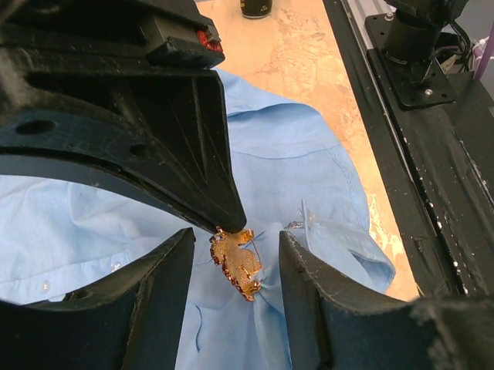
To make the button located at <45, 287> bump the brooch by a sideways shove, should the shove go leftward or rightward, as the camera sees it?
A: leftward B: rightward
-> B
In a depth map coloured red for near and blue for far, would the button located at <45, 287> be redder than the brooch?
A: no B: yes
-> A
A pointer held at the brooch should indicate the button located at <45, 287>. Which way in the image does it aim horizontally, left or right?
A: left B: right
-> A
